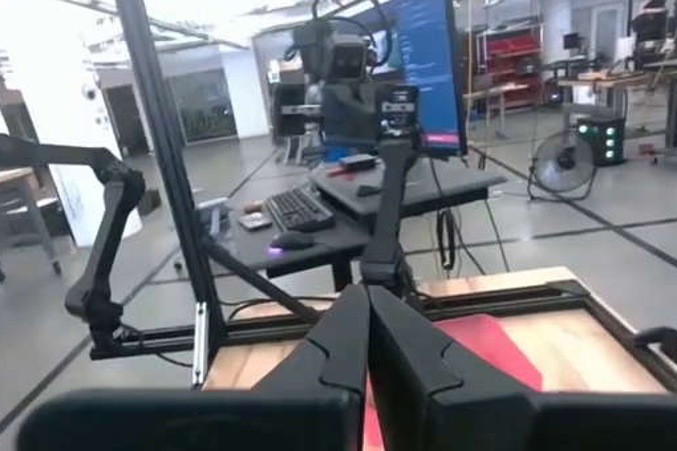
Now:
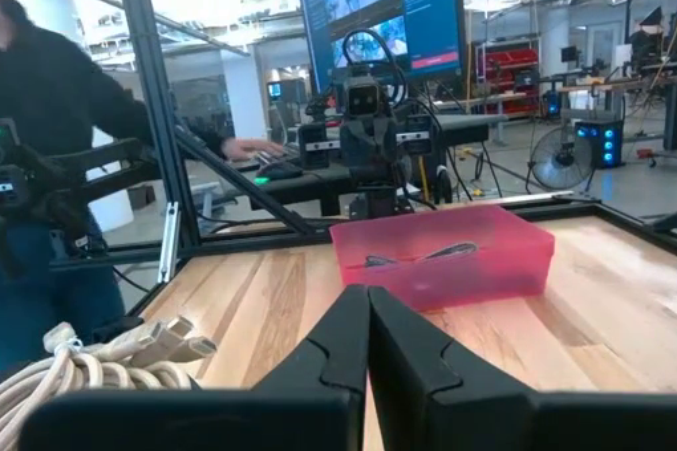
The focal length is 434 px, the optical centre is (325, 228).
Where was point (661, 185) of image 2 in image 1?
[663, 184]
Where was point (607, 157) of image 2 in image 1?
[609, 154]
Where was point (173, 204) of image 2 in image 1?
[201, 305]
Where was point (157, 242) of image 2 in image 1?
[187, 330]
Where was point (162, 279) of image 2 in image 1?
[197, 379]
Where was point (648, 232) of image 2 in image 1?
[628, 346]
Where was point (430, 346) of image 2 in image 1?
on the gripper
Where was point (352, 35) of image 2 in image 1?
hidden
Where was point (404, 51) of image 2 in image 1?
hidden
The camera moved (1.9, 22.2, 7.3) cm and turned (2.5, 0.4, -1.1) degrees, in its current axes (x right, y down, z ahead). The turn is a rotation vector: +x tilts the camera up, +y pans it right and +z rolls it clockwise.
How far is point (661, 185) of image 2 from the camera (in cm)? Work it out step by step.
In image 1: (663, 184)
Lens distortion: small
Corrected for the turn = (663, 184) rotated by (-2.5, -0.4, 1.1) degrees = (658, 210)
Shift in y = 210 - 185 = 25 px
Pixels from centre = 210 - 228 = -18 px
Depth = (focal length * move down - pixels from centre * move ahead) / shift = (434 * 22.2 - (-18) * 7.3) / 25 = (9634.8 - (-131.4)) / 25 = 9766.2 / 25 = 390.6 cm
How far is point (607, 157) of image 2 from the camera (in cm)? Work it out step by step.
In image 1: (609, 154)
Lens distortion: small
Corrected for the turn = (609, 154) rotated by (-2.5, -0.4, 1.1) degrees = (604, 179)
Shift in y = 179 - 157 = 22 px
Pixels from centre = 179 - 228 = -49 px
Depth = (focal length * move down - pixels from centre * move ahead) / shift = (434 * 22.2 - (-49) * 7.3) / 22 = (9634.8 - (-357.7)) / 22 = 9992.5 / 22 = 454.2 cm
